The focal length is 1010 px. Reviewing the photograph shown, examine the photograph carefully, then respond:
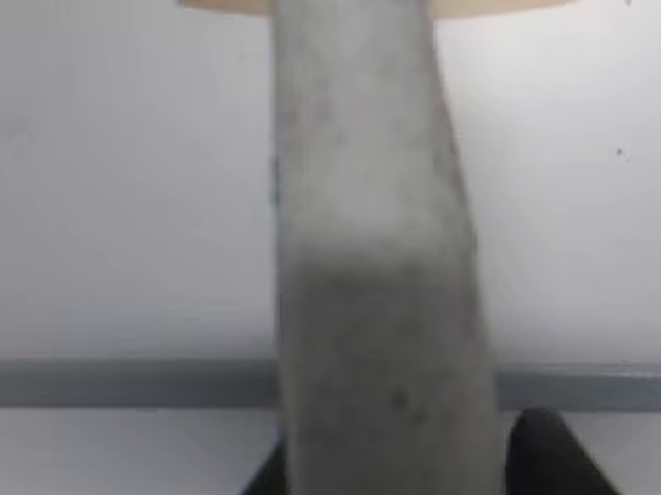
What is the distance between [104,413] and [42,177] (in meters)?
0.041

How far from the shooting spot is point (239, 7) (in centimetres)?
16.1

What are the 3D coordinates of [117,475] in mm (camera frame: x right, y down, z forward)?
(-37, 39, 180)

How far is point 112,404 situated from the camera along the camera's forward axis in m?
0.176

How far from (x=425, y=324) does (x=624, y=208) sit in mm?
80

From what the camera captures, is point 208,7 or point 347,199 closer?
point 347,199

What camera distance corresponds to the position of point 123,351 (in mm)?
170

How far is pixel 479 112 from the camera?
0.512 ft

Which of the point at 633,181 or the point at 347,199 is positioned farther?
the point at 633,181

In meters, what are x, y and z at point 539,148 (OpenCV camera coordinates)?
(0.032, -0.015, 0.155)

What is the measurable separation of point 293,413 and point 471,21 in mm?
86

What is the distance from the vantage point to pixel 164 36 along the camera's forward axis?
16.4 centimetres

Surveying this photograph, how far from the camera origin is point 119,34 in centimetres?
16.5

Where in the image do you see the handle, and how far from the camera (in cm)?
(374, 243), 8.6 cm

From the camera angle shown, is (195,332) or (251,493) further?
(195,332)

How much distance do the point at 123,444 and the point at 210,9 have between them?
75 mm

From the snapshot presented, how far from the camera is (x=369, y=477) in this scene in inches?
3.28

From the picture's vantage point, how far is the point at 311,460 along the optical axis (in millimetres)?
87
